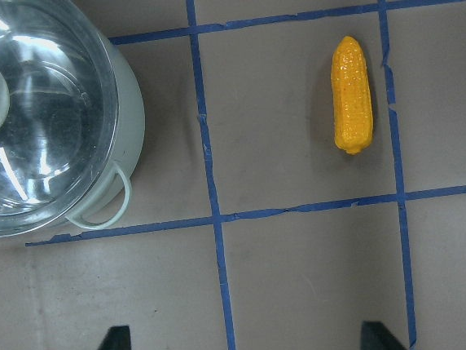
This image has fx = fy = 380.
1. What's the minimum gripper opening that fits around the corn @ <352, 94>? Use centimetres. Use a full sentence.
The corn @ <352, 94> is approximately 4.3 centimetres in width.
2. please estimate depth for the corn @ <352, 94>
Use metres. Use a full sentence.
From where the picture was taken, the corn @ <352, 94> is about 0.438 metres away.
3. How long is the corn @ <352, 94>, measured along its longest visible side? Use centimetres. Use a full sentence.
Along its longest axis, the corn @ <352, 94> measures 13.9 centimetres.
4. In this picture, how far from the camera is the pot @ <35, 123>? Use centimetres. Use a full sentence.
From the lens, the pot @ <35, 123> is about 37.1 centimetres away.
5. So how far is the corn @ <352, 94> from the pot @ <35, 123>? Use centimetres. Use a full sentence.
In the real scene, the corn @ <352, 94> and the pot @ <35, 123> are separated by 34.5 centimetres, point to point.
